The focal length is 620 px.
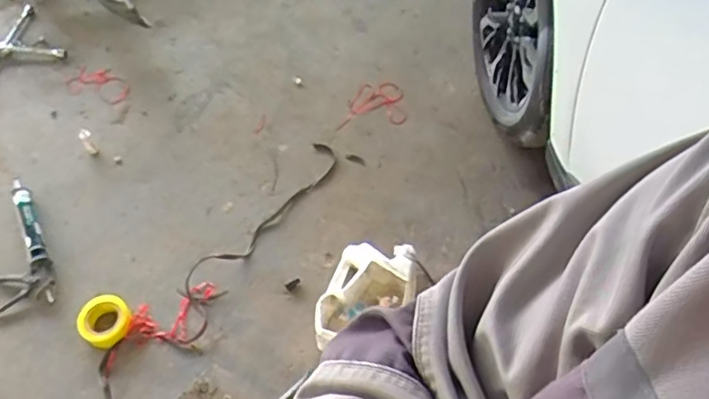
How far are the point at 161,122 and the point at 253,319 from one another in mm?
716

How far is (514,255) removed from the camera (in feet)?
1.058

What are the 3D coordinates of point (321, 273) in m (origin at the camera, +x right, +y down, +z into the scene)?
(-0.084, 0.185, 1.552)

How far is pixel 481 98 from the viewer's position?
5.958 feet

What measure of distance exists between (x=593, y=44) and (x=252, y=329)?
967mm

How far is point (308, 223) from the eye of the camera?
63.90 inches

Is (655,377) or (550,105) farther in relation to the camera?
(550,105)

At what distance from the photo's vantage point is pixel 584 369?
0.211 metres

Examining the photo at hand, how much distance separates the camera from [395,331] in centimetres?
33.9

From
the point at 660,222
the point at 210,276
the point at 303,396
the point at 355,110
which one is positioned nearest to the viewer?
the point at 660,222

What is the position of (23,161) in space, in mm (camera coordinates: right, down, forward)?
(-931, -108, 1738)

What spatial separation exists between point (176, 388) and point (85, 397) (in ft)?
0.664

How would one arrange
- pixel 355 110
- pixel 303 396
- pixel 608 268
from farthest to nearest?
pixel 355 110, pixel 303 396, pixel 608 268

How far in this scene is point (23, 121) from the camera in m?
1.843

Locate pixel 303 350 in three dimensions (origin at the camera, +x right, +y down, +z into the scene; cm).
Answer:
(-11.8, 35.1, 143.2)

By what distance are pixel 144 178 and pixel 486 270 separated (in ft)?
5.079

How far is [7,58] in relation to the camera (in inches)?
78.42

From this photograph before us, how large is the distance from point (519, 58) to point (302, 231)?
723 mm

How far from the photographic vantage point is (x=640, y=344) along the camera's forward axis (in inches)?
7.95

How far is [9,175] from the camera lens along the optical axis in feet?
5.612

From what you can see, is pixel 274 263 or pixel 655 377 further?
pixel 274 263

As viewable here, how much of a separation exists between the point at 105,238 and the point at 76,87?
0.594m

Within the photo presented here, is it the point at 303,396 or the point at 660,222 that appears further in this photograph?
the point at 303,396
